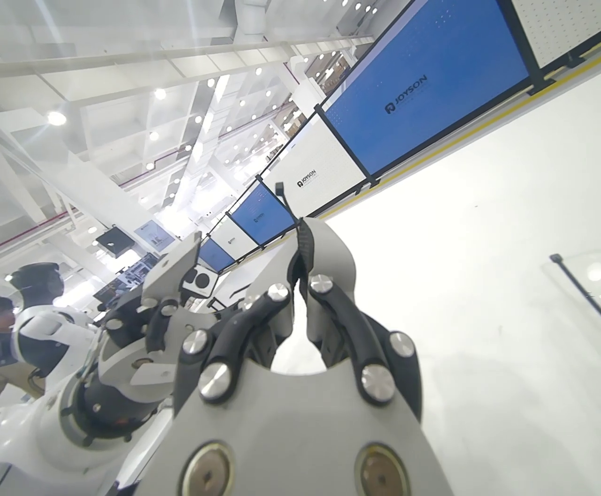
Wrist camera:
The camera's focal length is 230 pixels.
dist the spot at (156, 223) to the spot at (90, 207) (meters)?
1.25

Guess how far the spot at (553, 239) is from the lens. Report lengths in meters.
0.19

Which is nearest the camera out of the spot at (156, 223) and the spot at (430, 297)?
spot at (430, 297)

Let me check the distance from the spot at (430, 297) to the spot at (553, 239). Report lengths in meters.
0.11

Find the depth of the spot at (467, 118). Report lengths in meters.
1.84

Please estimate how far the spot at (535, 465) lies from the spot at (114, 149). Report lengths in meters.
8.08

